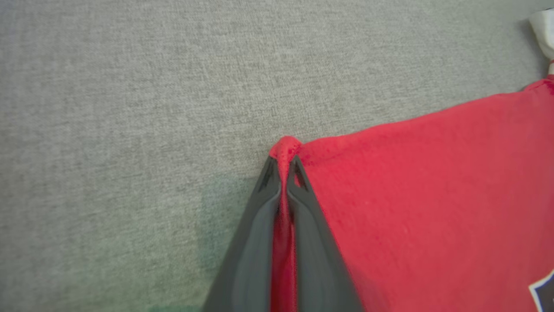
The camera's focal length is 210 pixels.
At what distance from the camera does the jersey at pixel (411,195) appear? Approximately 10.4 cm.
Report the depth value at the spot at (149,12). Approximately 10.4 cm.
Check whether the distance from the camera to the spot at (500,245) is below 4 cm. No.
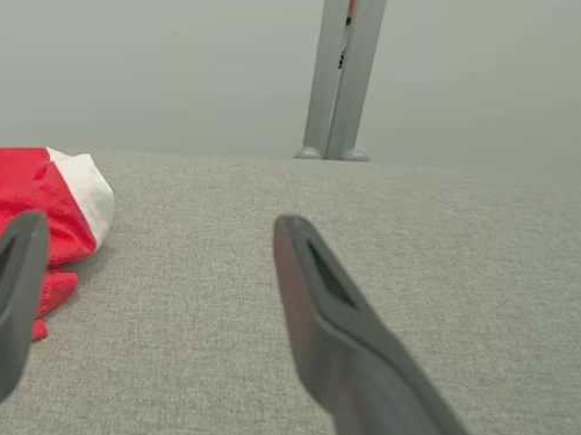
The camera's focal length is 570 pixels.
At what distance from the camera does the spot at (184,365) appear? Approximately 26.6 cm.
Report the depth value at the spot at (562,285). Approximately 36.6 cm.
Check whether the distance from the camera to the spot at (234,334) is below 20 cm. No.
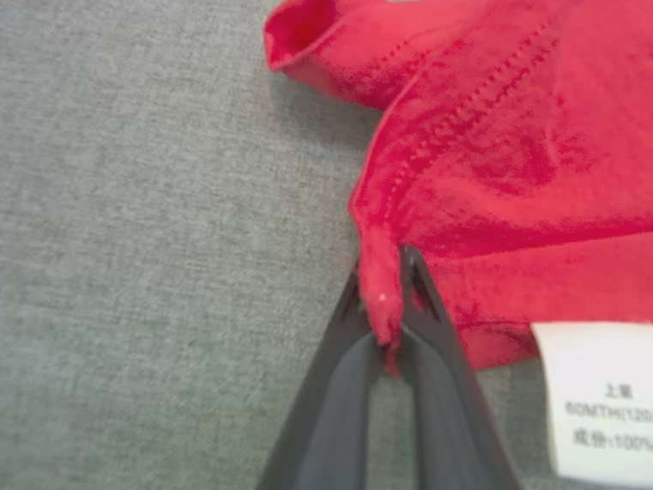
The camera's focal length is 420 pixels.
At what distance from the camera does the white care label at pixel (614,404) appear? Approximately 7.1 cm.
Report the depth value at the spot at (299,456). Approximately 5.9 cm.
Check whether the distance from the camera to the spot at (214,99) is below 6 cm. No.
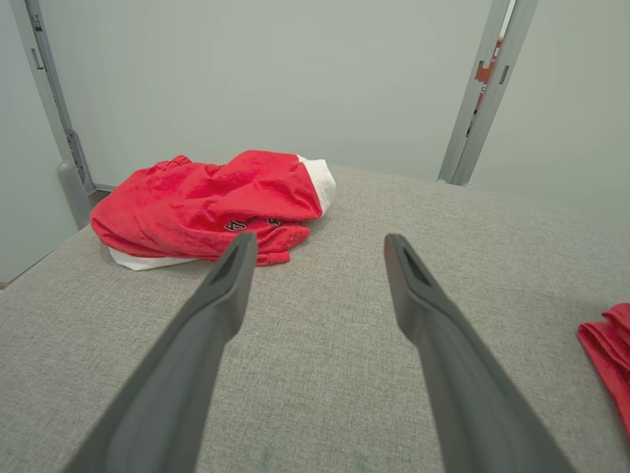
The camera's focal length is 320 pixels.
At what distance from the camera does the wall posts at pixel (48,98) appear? Approximately 58.7 cm.
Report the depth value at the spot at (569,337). Approximately 23.3 cm.
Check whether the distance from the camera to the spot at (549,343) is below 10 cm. No.
